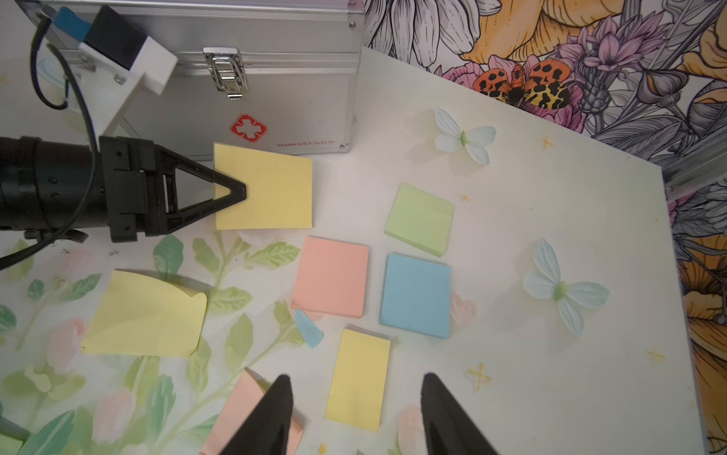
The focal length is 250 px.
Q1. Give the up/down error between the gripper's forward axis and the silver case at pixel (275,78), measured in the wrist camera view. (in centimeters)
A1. 10.6 up

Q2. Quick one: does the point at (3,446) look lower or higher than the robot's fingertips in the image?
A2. lower

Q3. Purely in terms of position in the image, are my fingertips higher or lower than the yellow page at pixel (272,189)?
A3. lower

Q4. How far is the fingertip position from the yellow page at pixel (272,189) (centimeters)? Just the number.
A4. 23.2

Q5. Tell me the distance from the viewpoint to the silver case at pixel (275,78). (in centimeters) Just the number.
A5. 24.2

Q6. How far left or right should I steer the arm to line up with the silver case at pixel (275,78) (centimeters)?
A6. 8.0 to the left

